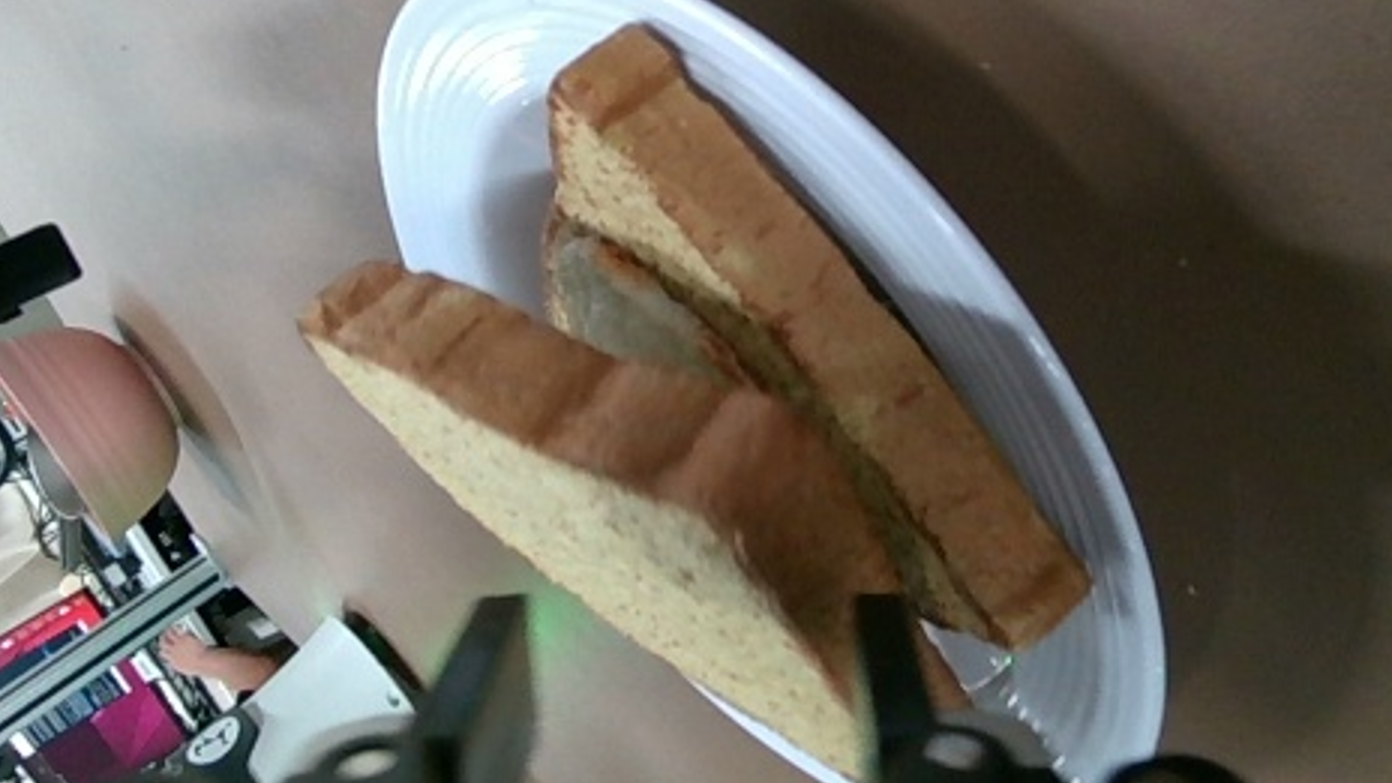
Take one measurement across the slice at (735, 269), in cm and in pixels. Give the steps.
Actual size ≈ 11.3 cm
Edge pixels: (563, 69), (1045, 628)
Size in the image = √((1045 - 563)² + (628 - 69)²) = 738 px
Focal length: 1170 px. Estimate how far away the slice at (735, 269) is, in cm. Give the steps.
Distance from the camera = focal length × actual size / size in the image = 1170 × 11.3 / 738 = 17.9 cm
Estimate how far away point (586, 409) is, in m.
0.176
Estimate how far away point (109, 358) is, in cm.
92.9
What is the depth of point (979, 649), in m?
0.223
